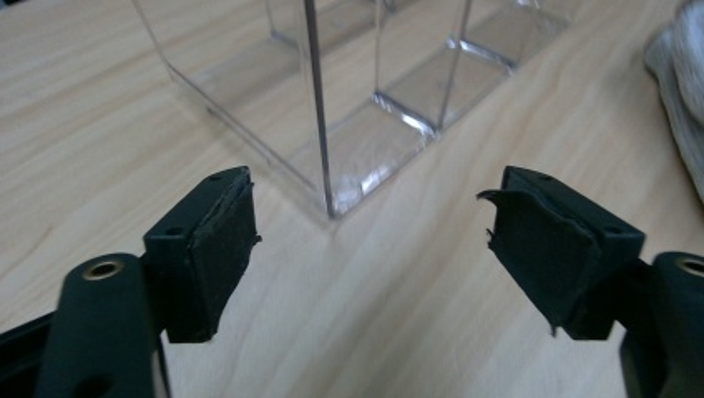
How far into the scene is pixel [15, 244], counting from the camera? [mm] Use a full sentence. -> The z-distance from the camera to pixel [15, 244] is 164 mm.
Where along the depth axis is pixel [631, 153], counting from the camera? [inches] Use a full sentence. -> Pixel [631, 153] has a depth from the camera of 7.4 in.
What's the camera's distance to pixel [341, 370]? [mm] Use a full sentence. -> The distance from the camera to pixel [341, 370] is 132 mm.
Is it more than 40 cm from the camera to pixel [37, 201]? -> No
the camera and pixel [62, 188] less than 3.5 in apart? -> No
